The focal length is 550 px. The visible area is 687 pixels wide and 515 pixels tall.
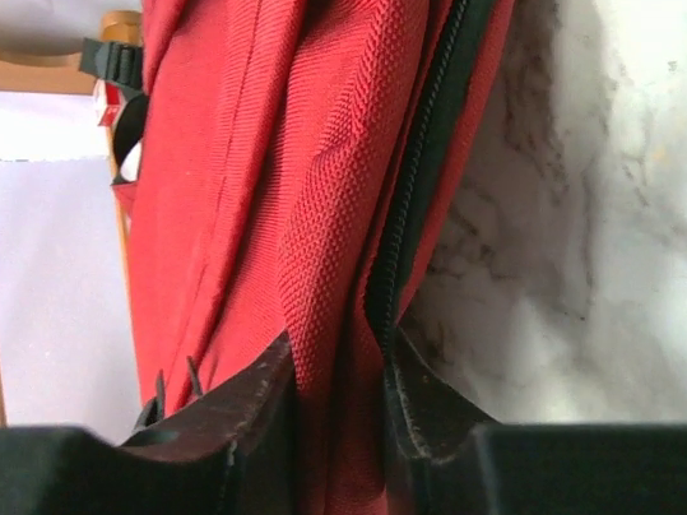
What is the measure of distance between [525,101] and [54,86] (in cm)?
55.3

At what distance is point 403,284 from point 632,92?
0.070 meters

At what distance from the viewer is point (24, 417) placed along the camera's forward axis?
23.66 inches

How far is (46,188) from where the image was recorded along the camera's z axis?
2.290 ft

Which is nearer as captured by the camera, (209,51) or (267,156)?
(267,156)

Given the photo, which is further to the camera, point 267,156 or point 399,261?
point 267,156

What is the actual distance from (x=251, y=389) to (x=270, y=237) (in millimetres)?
96

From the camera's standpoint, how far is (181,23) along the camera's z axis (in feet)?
0.968

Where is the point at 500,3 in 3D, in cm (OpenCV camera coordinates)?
(3.6, -5.8, 12.3)

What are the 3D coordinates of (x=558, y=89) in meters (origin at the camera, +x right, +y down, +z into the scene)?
(0.057, -0.044, 0.143)

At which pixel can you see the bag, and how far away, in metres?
(246, 180), 0.181 metres

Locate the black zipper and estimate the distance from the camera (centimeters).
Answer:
(437, 142), 12.1 centimeters

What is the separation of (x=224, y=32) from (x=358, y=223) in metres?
0.184

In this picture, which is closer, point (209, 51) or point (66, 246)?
point (209, 51)

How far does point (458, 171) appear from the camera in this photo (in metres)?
0.130

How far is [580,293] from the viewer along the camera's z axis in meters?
0.143

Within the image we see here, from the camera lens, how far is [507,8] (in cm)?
12.5

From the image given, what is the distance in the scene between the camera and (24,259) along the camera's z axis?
658 millimetres

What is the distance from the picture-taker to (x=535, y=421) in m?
0.161
